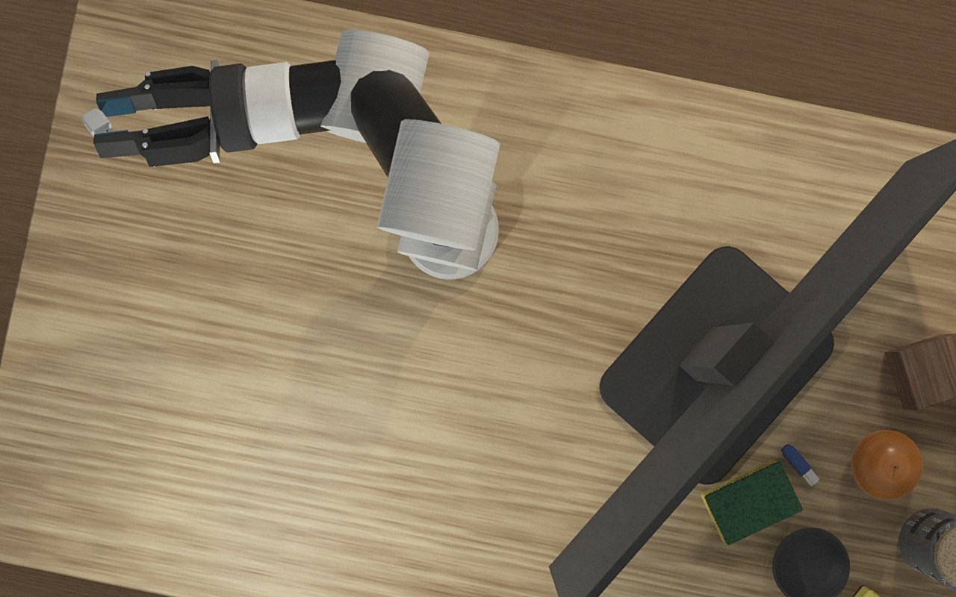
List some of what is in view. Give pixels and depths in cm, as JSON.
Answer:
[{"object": "bowl", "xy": [811, 564], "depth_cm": 181.0}, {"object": "sponge", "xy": [751, 501], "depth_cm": 177.8}]

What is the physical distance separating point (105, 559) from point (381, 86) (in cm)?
68.6

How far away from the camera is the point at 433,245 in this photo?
160.5cm

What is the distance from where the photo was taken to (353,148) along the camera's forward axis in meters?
1.83

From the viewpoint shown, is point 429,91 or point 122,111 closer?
point 122,111

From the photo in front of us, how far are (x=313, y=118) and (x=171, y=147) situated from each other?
0.408ft

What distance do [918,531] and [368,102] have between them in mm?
758

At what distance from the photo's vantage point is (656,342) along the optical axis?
1.81 meters

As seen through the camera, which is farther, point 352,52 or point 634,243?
point 634,243

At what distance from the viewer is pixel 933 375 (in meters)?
1.76

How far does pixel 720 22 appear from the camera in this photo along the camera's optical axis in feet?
9.04

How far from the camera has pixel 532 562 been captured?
181.4cm

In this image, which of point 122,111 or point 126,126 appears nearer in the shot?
point 122,111

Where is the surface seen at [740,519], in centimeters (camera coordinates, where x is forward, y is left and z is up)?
(177.7, -27.6, -23.2)

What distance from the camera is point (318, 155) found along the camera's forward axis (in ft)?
6.00

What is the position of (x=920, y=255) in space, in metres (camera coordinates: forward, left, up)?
(1.825, -0.478, 0.046)

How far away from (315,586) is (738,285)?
0.56 meters

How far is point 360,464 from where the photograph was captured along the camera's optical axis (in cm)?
181.8
